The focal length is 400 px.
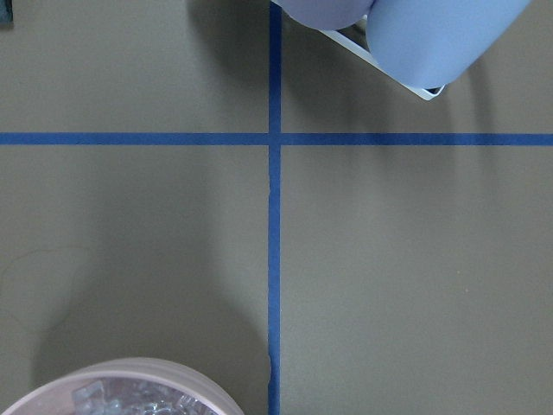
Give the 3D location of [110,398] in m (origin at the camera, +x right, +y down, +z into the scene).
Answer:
(-0.128, 0.146, 0.304)

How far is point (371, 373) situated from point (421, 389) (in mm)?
46

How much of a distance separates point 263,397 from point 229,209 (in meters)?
0.164

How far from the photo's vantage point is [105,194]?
1.101 feet

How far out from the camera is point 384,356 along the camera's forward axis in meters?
0.344

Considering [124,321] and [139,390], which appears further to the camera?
[124,321]

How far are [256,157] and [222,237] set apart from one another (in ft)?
0.240

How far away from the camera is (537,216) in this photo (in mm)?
341

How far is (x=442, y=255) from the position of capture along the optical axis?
341 millimetres

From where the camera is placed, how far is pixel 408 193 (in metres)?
0.339

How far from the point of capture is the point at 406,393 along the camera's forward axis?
34.5 centimetres

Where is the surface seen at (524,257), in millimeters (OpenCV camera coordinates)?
(212, 44, 342)

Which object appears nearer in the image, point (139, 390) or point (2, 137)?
point (139, 390)

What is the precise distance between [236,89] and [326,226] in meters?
0.138

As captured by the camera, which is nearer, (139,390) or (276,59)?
(139,390)

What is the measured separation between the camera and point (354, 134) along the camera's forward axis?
33.7 centimetres

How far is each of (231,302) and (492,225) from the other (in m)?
0.233

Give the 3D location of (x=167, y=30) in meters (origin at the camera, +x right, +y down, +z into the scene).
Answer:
(-0.092, -0.146, 0.331)

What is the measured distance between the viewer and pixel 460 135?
0.338 meters

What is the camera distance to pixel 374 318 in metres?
0.343

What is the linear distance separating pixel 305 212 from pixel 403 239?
8.7cm
